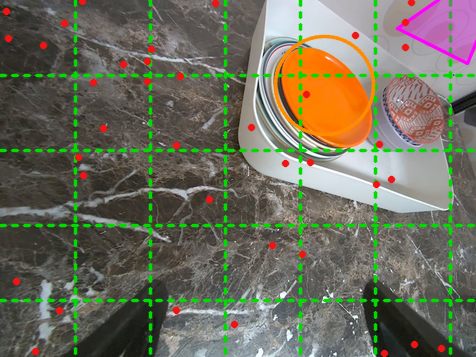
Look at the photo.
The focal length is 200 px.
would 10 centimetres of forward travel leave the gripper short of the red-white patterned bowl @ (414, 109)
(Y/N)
Y

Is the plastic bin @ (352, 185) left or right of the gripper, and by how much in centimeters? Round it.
right: 11

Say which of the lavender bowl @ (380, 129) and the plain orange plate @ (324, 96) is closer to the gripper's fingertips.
plain orange plate

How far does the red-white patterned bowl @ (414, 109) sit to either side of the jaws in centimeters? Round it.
right: 29

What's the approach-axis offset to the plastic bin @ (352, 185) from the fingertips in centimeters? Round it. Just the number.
16

